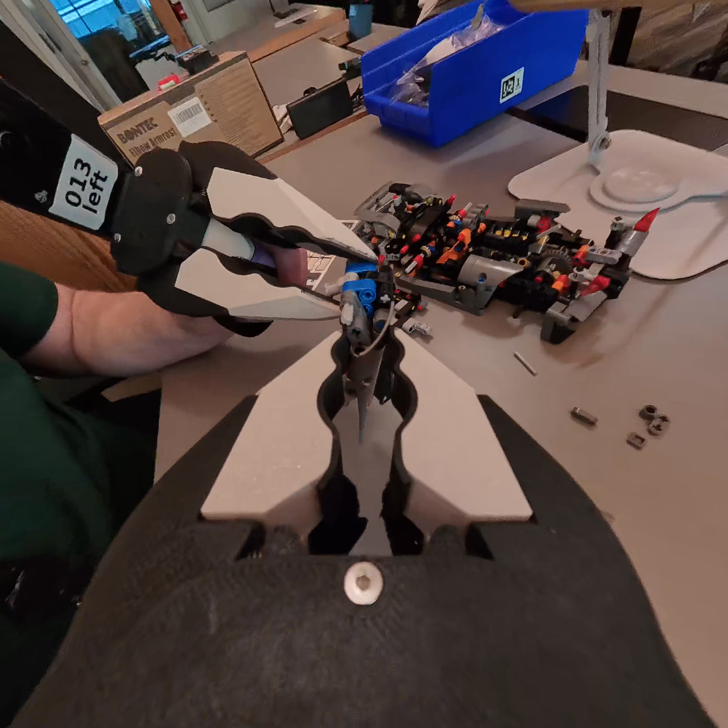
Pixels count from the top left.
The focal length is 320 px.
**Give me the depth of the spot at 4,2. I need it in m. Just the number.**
2.954

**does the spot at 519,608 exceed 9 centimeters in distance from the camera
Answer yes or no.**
No.

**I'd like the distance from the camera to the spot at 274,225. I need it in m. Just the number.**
0.156

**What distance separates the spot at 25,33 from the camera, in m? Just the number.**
3.091

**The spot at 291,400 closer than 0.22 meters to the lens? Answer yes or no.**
Yes.

